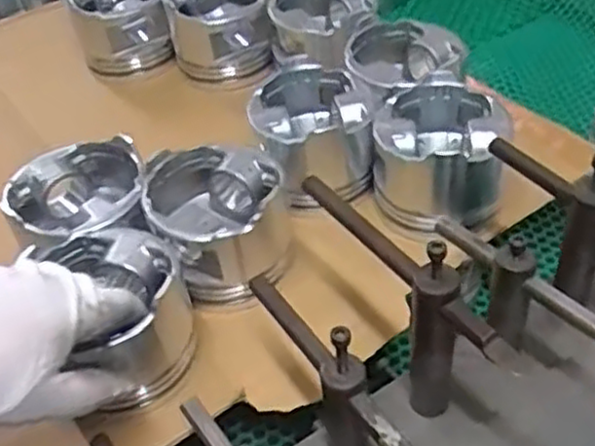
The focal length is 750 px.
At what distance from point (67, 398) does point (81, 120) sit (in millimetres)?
469

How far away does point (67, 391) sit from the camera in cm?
39.2

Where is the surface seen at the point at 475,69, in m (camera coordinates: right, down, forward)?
(0.230, -0.198, 0.964)

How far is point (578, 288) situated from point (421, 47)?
11.57 inches

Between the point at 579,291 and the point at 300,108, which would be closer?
the point at 579,291

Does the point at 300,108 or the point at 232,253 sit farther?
the point at 300,108

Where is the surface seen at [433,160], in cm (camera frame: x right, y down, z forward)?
(9.8, -4.5, 53.5)

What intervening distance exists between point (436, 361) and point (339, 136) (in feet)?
0.707

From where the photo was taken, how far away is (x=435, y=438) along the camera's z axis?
43.2 cm

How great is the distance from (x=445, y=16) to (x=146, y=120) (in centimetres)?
48.2

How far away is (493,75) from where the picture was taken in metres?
0.969

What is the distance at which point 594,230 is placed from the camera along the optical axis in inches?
17.42

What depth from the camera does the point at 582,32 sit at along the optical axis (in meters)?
1.011

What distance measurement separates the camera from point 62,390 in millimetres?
389

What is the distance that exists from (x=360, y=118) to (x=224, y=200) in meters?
0.126

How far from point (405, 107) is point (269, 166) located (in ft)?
0.435

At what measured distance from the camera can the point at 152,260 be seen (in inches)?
19.50

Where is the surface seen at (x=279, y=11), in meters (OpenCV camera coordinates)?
(-0.017, -0.211, 0.741)

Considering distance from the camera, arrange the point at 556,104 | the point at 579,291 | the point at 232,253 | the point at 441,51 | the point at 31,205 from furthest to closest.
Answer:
1. the point at 556,104
2. the point at 441,51
3. the point at 31,205
4. the point at 232,253
5. the point at 579,291

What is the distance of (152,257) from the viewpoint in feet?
1.627

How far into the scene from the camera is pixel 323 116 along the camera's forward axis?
0.654m

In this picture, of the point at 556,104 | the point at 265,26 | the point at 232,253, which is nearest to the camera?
the point at 232,253

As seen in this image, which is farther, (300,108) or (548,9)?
(548,9)
